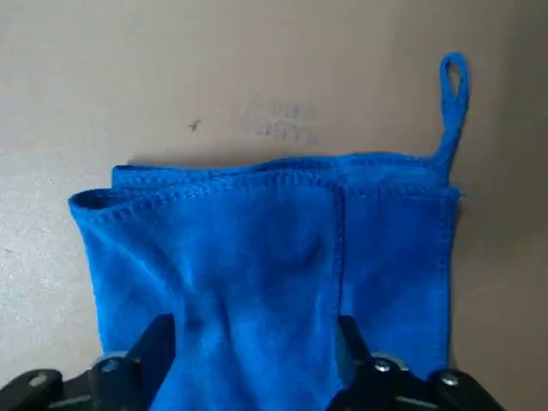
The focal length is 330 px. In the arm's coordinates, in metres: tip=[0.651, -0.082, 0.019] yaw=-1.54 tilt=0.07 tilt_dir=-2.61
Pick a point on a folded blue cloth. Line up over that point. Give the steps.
Folded blue cloth: at (256, 258)
Going straight down, the gripper lands at: (256, 323)
Error right in the image ≈ 0.001 m
Error up in the image ≈ 0.034 m
Image right, in the arm's axes = (cos(yaw), sin(yaw)) = (cos(-1.54), sin(-1.54)) = (0.031, -1.000)
Image up, in the arm's axes = (-sin(yaw), cos(yaw)) = (1.000, 0.031)
Move = error right × image right + error up × image up = 0.001 × (0.031, -1.000) + 0.034 × (1.000, 0.031) = (0.034, 0.000) m
Target = tip + move = (0.651, -0.082) + (0.034, 0.000) = (0.685, -0.082) m
Distance to move = √(0.034² + 0.000²) = 0.034 m
Lined up before moving (within 0.02 m)? 0.034 ≥ 0.02, so no
